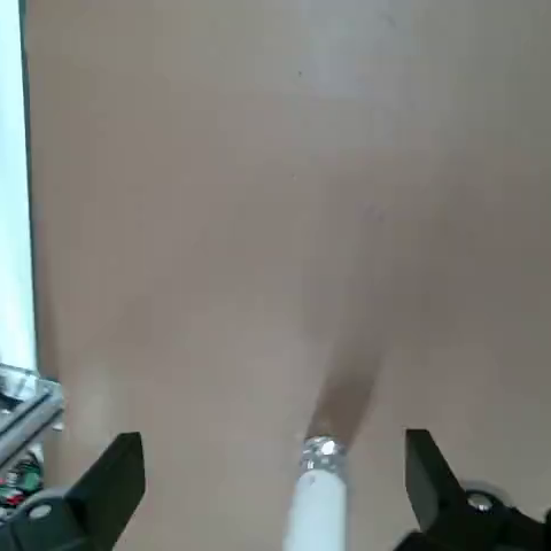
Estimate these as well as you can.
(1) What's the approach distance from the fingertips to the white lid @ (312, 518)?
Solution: about 271 millimeters
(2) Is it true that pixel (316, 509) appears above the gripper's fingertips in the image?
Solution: no
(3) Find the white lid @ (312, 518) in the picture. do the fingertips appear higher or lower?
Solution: higher
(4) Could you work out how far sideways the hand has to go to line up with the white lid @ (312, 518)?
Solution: right: 18 millimeters
